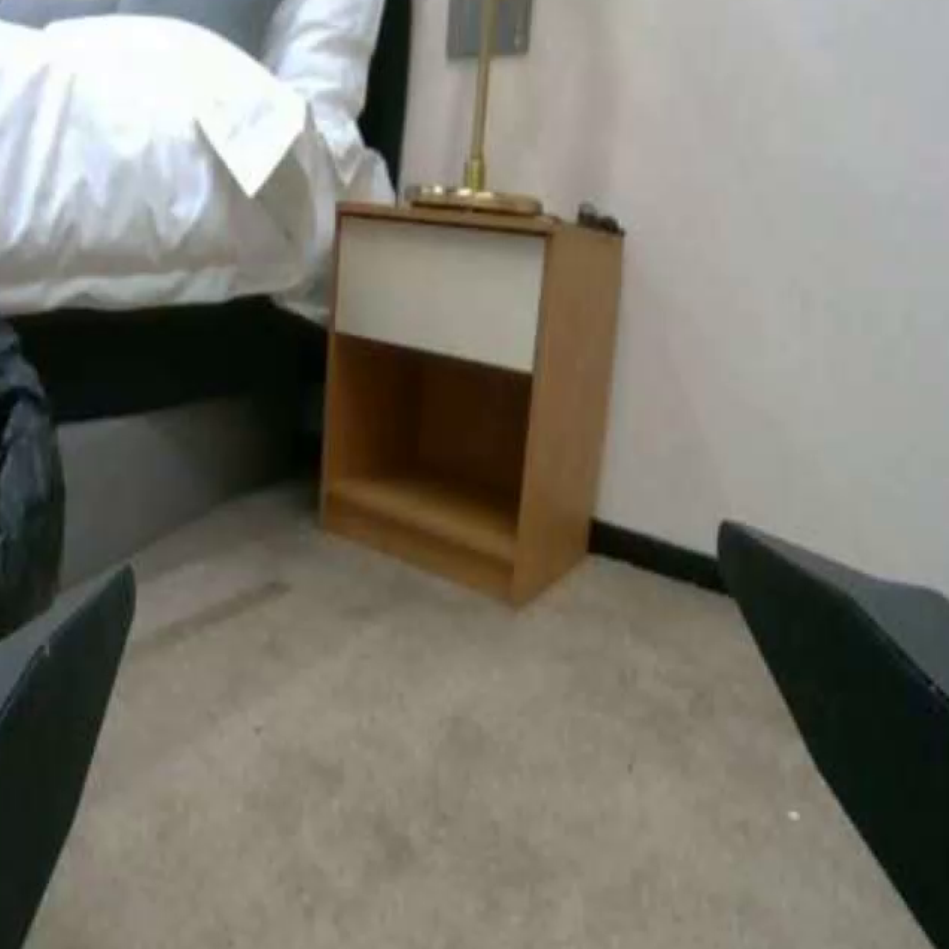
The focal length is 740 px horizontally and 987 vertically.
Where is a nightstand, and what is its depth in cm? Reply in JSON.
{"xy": [461, 388], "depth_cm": 146.1}
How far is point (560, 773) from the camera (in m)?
0.780
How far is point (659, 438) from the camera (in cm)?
128.0
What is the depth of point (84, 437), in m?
0.998
